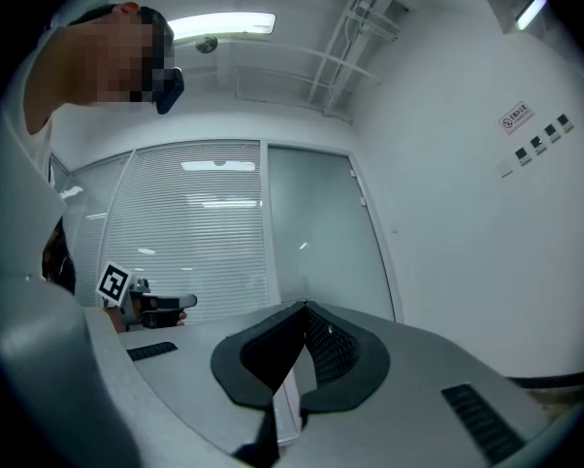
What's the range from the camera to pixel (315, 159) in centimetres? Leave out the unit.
127.6

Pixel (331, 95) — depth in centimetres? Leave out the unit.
134.9

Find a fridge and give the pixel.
Fridge not found

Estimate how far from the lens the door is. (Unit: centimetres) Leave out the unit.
103.8

